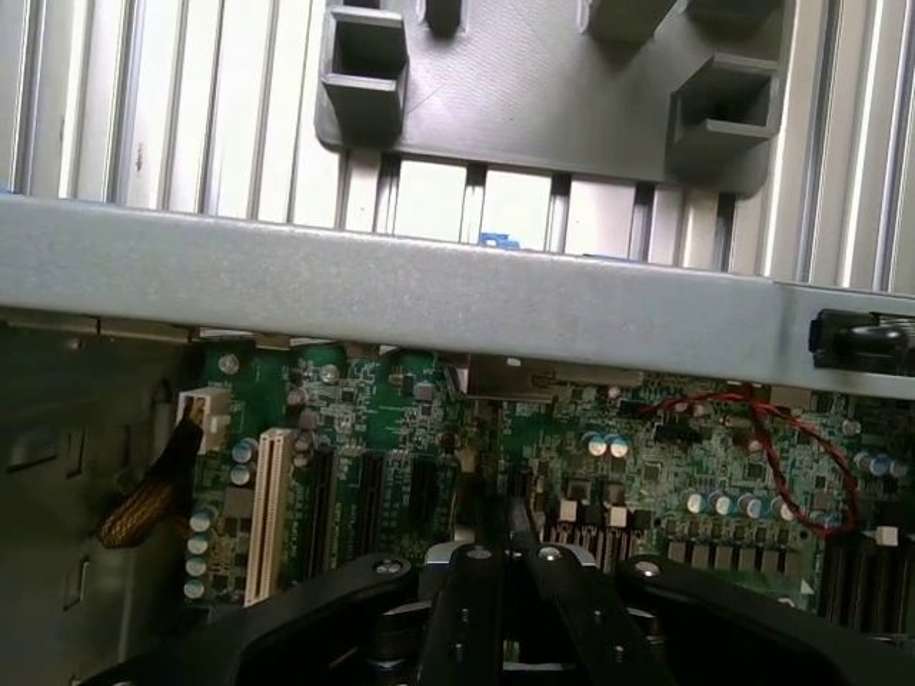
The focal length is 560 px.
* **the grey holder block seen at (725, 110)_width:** 4.6 centimetres
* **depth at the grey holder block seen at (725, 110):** 24.2 centimetres
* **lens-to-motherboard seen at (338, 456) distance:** 23.6 centimetres
